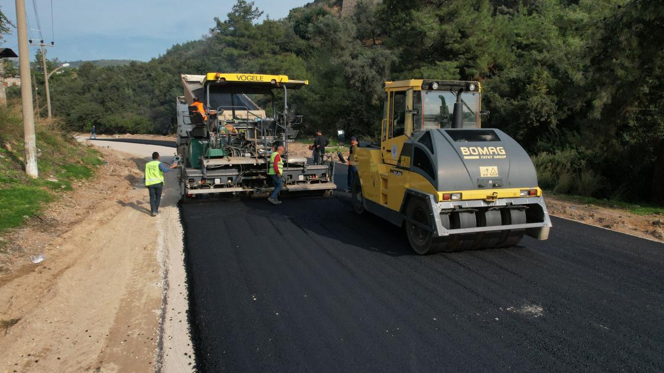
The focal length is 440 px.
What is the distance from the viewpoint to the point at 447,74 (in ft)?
72.7

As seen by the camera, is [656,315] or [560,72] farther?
[560,72]

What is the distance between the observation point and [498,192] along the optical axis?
607 centimetres

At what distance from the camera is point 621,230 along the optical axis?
7.98 metres

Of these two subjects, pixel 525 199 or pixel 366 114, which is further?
pixel 366 114

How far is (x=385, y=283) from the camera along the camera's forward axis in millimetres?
5490

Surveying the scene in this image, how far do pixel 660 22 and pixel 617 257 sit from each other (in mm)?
6534

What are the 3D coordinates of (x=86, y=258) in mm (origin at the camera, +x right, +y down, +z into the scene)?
(-3689, 1077, 6688)

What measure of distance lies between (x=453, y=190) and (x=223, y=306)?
10.9 feet

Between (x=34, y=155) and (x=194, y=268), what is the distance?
7.71m

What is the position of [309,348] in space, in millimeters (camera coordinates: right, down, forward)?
(-201, 1464, 4004)

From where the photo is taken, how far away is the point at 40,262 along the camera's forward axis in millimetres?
6456

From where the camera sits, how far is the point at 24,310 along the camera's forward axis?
15.9 ft

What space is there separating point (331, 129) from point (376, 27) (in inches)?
836

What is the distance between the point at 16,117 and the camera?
50.8 feet

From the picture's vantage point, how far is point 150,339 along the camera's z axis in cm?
428

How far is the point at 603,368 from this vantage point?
11.9 ft

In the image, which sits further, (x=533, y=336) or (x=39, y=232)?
(x=39, y=232)

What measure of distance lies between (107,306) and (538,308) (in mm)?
4756

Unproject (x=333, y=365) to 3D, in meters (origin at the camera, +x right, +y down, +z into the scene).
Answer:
(0.02, 1.51, 3.74)

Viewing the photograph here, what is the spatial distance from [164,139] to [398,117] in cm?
4424

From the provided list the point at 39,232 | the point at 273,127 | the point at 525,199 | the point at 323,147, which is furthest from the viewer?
the point at 323,147

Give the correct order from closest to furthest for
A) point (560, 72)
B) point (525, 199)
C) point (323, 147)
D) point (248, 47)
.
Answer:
point (525, 199), point (323, 147), point (560, 72), point (248, 47)
